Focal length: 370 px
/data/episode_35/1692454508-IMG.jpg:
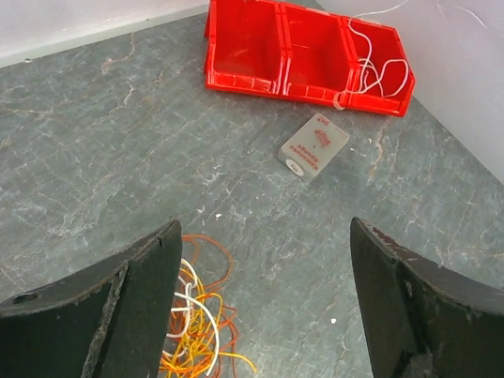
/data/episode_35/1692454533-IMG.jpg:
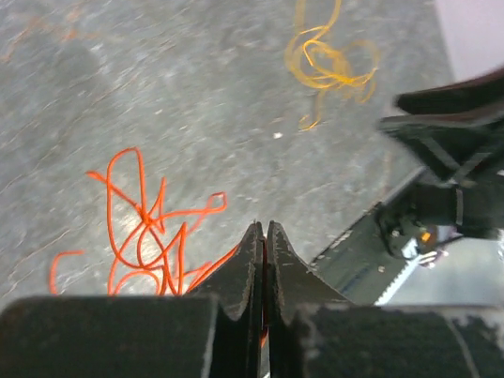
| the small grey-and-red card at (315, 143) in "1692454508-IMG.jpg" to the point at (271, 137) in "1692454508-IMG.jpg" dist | 7.0 cm |
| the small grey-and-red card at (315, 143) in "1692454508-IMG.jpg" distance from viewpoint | 56.8 cm |
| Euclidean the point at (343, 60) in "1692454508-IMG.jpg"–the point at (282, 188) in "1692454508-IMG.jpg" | 26.0 cm |
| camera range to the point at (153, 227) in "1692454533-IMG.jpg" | 32.0 cm |
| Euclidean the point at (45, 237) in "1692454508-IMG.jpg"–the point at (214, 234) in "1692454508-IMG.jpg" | 19.6 cm |
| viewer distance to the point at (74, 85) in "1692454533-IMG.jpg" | 28.8 cm |
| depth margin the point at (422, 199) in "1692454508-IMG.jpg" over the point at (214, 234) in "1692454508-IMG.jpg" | 12.1 cm |
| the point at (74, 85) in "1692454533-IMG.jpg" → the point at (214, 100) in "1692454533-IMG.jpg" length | 12.4 cm |
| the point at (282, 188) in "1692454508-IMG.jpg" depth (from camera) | 54.7 cm |
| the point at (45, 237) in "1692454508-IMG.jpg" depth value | 43.4 cm |
